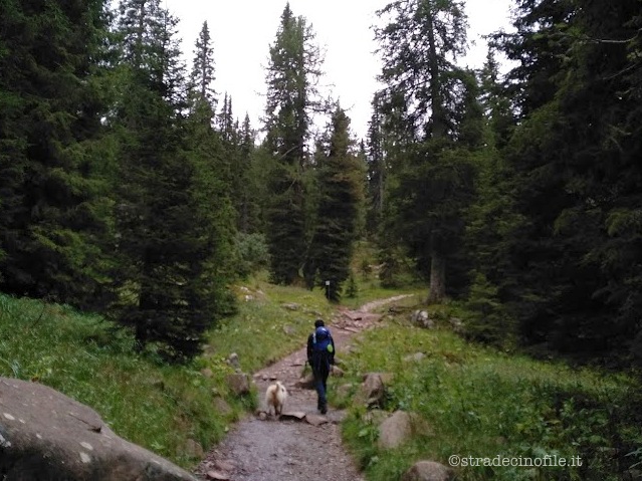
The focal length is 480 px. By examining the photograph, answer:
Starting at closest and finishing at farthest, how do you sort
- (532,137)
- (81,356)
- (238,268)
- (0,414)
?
(0,414)
(81,356)
(532,137)
(238,268)

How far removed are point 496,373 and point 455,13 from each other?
21.4m

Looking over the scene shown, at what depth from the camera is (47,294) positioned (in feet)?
48.3

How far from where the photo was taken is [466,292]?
27.3 m

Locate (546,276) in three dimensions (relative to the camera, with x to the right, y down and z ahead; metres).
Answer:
(6.44, 1.04, 13.75)

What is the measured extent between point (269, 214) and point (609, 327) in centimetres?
2528

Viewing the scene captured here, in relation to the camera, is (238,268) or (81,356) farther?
(238,268)

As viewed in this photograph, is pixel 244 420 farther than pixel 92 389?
Yes

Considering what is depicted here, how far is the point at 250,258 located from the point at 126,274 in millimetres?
21785

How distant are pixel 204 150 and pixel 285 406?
1162cm

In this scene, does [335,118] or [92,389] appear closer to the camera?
[92,389]

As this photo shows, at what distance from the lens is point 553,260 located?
46.8ft

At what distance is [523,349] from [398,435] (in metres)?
7.90

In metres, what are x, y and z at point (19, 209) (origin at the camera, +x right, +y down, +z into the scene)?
(-8.65, -0.89, 13.74)

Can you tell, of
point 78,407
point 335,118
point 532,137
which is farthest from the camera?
point 335,118

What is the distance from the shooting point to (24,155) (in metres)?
14.0

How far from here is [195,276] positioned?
34.5 ft

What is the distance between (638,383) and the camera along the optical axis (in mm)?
7399

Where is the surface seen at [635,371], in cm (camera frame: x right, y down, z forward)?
(511, 212, 781)

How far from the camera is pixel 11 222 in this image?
45.7 feet

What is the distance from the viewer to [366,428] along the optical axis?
8.86m

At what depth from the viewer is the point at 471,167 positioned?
80.0 feet

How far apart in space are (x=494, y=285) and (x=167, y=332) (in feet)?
42.7
